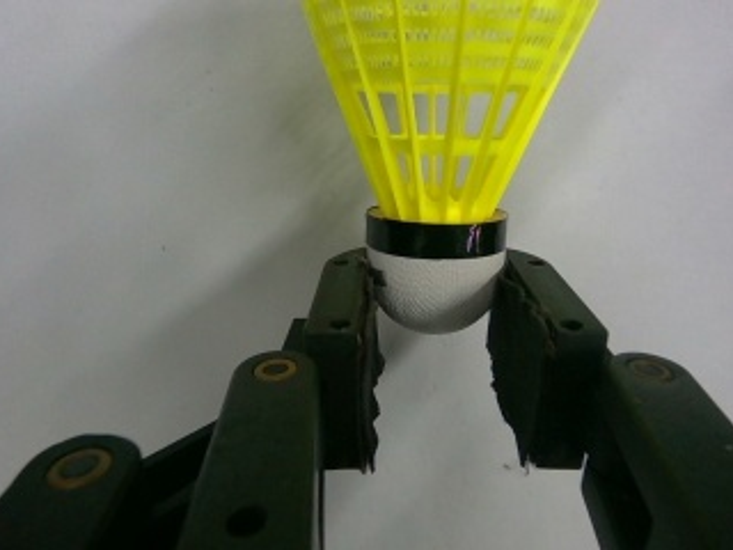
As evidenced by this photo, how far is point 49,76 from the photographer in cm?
12.1

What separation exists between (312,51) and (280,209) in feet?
0.136

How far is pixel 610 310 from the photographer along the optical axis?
0.450ft

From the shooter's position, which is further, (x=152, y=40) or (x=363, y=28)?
(x=152, y=40)

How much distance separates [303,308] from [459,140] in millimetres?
68

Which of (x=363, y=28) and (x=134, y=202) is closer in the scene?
(x=363, y=28)

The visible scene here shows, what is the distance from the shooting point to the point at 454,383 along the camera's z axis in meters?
0.132

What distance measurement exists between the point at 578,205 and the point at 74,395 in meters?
0.139

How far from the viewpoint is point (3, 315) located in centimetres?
12.0

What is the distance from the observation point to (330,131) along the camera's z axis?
0.128 meters

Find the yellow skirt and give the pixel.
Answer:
[450, 92]

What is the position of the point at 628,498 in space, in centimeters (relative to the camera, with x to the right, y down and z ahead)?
(3.2, 2.7, 5.9)

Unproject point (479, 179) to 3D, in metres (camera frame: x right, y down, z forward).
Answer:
(0.018, -0.015, 0.076)

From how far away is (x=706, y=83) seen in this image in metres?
0.140

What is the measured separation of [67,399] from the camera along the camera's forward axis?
122mm

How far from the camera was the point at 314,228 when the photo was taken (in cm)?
12.8

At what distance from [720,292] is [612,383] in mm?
105

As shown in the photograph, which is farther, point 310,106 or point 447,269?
point 310,106
